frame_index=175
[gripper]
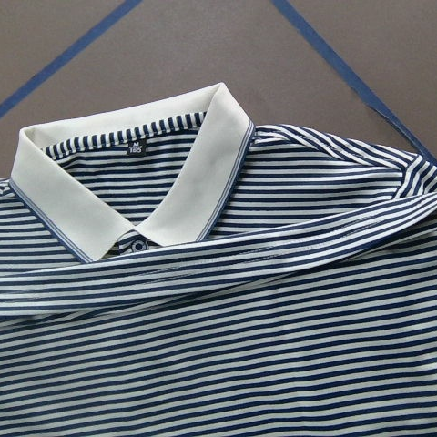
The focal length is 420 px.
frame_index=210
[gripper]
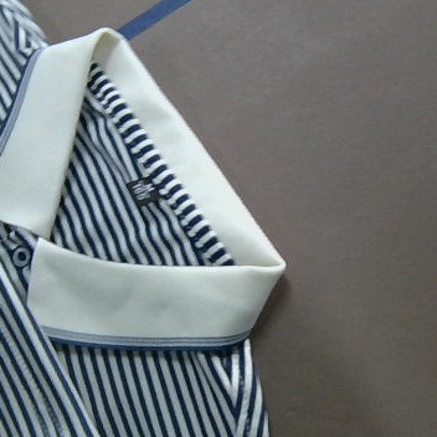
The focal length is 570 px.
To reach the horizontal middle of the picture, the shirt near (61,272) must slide right.
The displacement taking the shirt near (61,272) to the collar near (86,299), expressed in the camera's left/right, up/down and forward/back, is 13 mm right, 13 mm down and 4 mm back.
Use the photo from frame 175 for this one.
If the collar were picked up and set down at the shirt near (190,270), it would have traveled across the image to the right.
